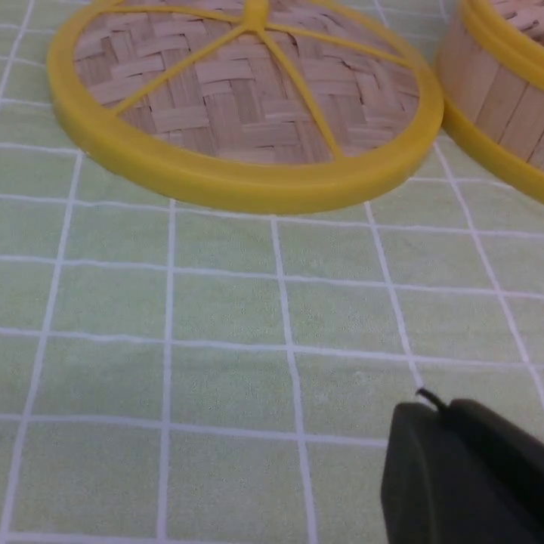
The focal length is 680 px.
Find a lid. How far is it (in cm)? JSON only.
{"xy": [245, 105], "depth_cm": 34.2}
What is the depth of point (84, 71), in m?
0.361
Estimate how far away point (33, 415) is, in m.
0.233
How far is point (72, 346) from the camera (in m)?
0.255
